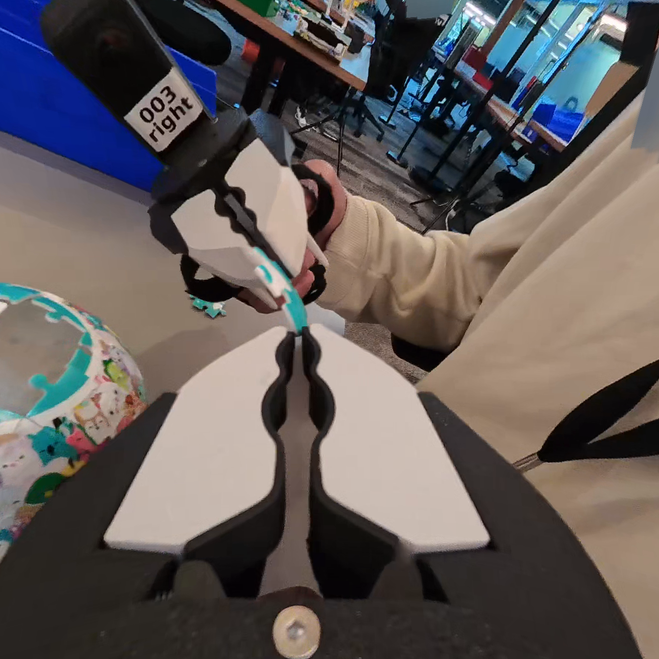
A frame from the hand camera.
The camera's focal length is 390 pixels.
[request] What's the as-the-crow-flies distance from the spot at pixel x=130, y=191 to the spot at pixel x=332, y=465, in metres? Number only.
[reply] 0.490
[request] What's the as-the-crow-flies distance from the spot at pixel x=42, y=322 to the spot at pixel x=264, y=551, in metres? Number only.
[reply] 0.140
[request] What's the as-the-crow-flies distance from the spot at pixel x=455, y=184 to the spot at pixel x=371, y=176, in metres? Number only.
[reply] 1.255
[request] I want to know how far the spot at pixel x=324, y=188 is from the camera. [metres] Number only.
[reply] 0.225
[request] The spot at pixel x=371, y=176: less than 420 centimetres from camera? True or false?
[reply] true
